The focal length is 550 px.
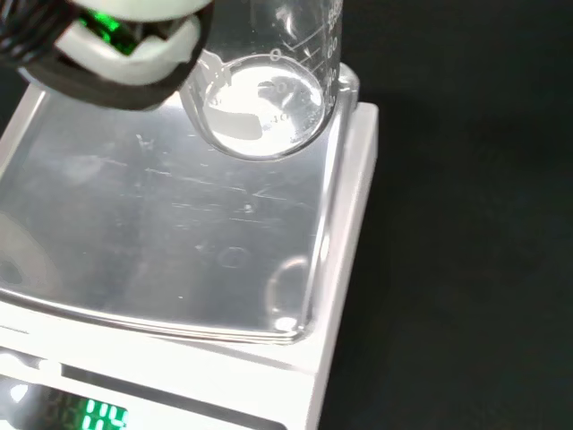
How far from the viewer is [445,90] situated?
369 millimetres

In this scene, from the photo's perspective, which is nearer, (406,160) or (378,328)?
(378,328)

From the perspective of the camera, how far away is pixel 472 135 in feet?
1.149

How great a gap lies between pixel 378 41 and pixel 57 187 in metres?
0.239

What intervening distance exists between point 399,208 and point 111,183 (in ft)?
0.547

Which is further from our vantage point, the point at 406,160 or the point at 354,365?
the point at 406,160

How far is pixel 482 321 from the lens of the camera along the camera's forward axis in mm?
296

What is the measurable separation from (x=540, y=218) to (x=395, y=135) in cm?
10.0

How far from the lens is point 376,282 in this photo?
12.30 inches

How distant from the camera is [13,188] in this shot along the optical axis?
0.296 m

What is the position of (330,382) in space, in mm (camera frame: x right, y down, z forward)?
(22, 88, 291)

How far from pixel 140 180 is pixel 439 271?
0.567 ft

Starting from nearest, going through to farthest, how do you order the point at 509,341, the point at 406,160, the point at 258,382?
the point at 258,382, the point at 509,341, the point at 406,160

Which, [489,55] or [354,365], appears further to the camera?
[489,55]

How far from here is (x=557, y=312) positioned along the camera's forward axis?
0.960 ft

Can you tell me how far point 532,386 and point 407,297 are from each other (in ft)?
0.245

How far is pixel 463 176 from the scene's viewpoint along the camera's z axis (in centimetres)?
33.8

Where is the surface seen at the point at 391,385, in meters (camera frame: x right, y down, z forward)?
(0.054, 0.089, 0.287)

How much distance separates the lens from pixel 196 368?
251 mm

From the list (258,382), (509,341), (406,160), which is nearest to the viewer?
(258,382)

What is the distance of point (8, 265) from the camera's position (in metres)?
0.274

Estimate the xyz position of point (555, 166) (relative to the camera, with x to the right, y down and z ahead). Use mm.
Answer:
(161, -30, 335)

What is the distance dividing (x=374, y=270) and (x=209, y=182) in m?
0.108
